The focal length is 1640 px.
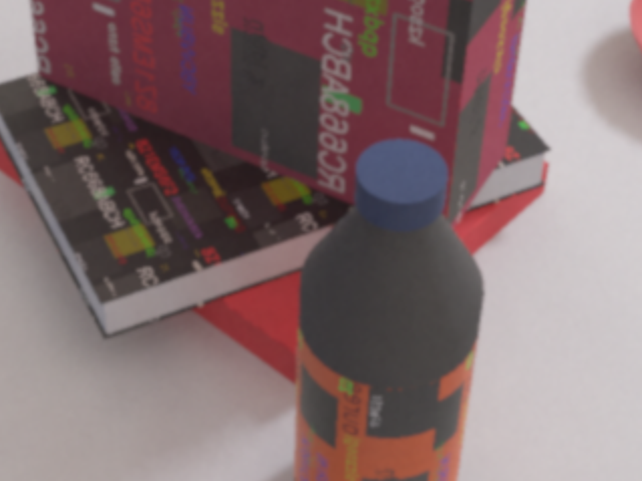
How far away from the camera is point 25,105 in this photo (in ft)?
2.467

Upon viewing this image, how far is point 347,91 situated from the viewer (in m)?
0.669

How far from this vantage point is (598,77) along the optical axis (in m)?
0.846

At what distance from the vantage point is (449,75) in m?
0.635

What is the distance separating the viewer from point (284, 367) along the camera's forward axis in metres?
0.697

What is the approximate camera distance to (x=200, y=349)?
0.713 metres

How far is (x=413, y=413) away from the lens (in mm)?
575

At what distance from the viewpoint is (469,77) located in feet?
2.098
